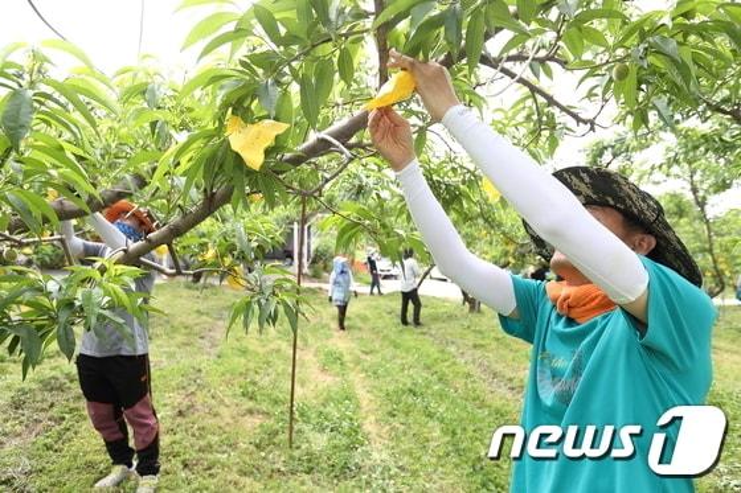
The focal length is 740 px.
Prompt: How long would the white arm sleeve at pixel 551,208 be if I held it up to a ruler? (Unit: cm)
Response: around 44.5 cm

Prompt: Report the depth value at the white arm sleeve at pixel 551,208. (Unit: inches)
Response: around 48.8 in

